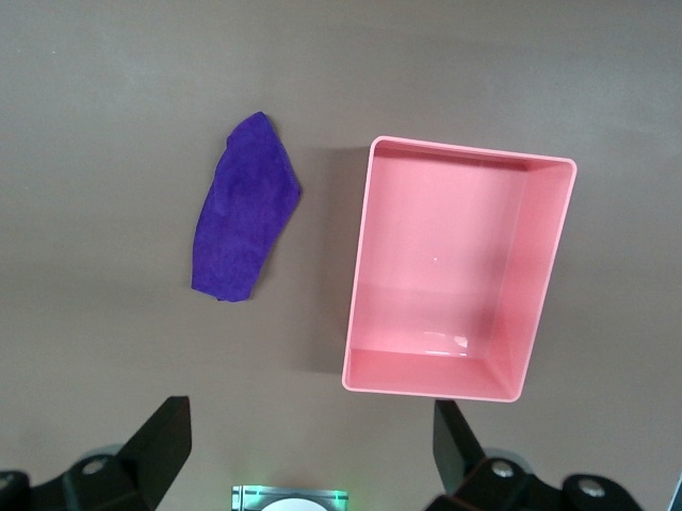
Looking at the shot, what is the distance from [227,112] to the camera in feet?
1.757

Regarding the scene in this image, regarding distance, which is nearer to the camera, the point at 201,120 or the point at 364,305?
the point at 201,120

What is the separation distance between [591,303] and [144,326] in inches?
26.64

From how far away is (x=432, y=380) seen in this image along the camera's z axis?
569 millimetres

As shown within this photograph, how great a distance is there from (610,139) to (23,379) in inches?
36.45

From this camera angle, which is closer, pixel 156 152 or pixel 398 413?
pixel 156 152

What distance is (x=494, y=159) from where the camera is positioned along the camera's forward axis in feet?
1.830

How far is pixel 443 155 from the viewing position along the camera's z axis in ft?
1.828

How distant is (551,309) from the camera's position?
0.625 metres

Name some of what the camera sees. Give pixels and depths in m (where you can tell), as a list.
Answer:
- bin (356,320)
- cloth (245,208): 0.563 m

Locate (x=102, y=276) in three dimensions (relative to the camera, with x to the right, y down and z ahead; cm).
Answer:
(-34.5, 2.7, 58.7)

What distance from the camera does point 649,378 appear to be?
0.665 meters

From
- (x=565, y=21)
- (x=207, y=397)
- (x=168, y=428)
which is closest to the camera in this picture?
(x=168, y=428)

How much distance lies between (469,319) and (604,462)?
37.8cm

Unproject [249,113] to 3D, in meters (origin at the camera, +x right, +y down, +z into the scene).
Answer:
(-0.122, -0.188, 0.537)

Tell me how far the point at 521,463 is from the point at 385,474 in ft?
0.770

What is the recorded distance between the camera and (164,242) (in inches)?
22.73

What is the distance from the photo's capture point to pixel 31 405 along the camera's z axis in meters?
0.636
